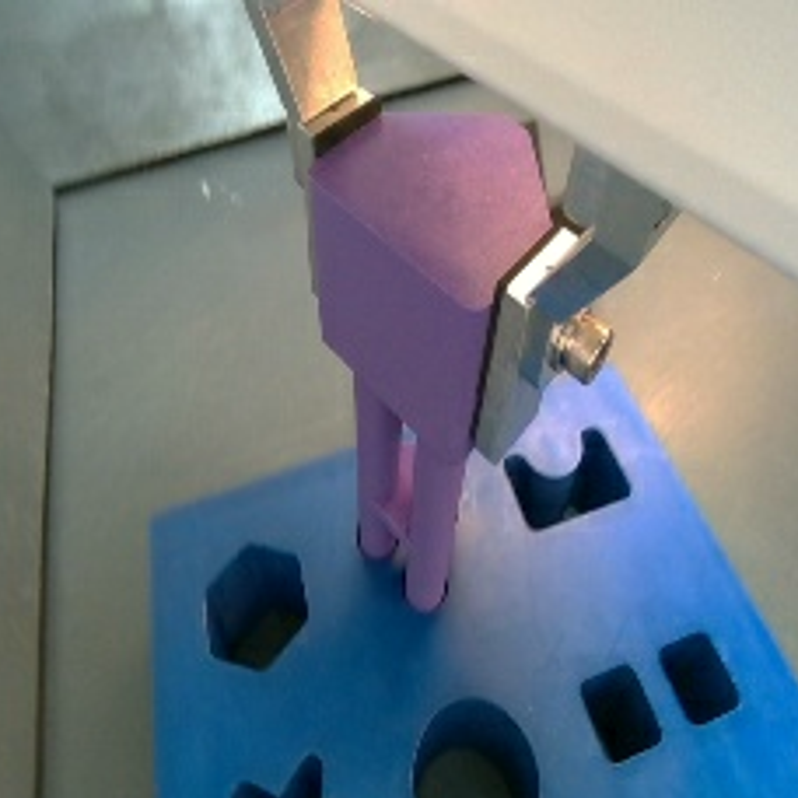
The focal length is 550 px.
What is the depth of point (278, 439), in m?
0.321
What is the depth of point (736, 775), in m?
0.184
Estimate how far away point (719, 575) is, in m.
0.218
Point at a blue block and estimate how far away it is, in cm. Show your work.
Position in the image: (603, 652)
Opposite edges: (155, 633), (764, 633)
Size in the image = 764 - 155 = 609 px
Physical size ≈ 23.5 cm
Distance from the camera = focal length × physical size / size in the image = 550 × 23.5 / 609 = 21.2 cm
